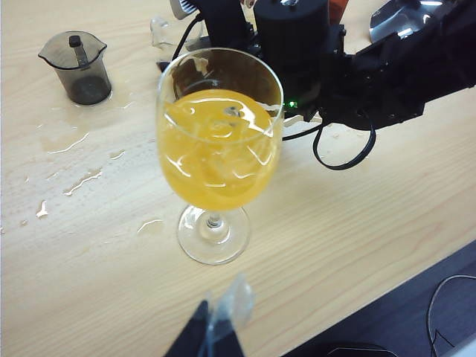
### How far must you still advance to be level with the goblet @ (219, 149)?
0.090 metres

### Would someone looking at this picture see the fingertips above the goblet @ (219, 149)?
no

